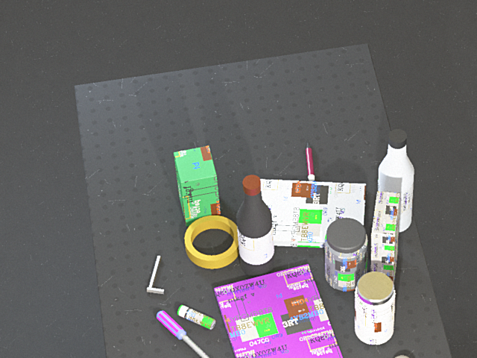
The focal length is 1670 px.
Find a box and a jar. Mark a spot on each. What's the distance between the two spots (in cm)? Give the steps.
Box: at (197, 183), depth ≈ 286.8 cm
Jar: at (374, 308), depth ≈ 269.6 cm
Offset in the image plane ≈ 35.4 cm
Depth offset = 286.8 - 269.6 = 17.2 cm
Total distance = √(offset in the image plane² + depth offset²) = √(35.4² + 17.2²) = 39.4 cm
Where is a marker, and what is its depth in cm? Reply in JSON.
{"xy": [309, 162], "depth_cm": 301.8}
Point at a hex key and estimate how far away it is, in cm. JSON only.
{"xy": [153, 278], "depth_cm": 288.2}
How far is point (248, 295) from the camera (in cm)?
284.0
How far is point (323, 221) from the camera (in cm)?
293.2
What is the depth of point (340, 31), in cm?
407.9
